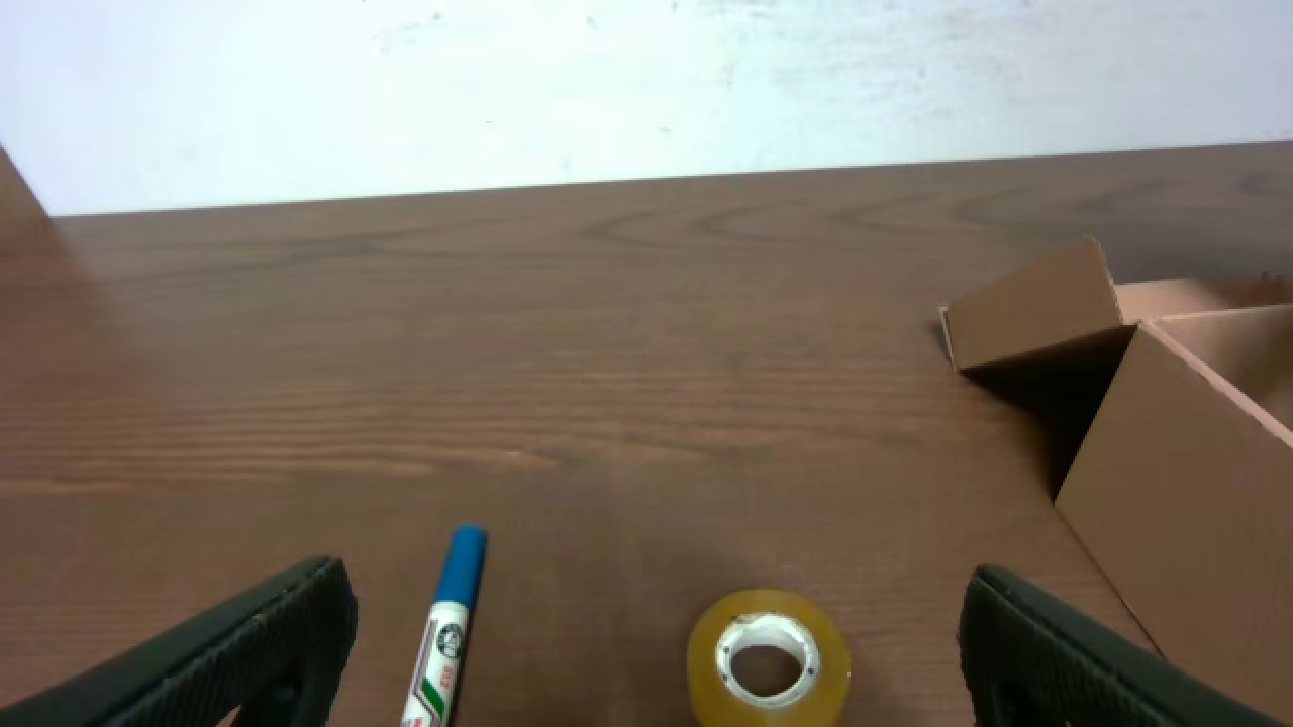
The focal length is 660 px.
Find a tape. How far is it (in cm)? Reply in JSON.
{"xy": [756, 616], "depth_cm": 23.9}
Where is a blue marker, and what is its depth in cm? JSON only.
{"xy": [451, 594], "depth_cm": 25.8}
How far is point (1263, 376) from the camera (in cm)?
25.9
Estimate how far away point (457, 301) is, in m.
0.46
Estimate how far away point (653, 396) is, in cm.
36.7
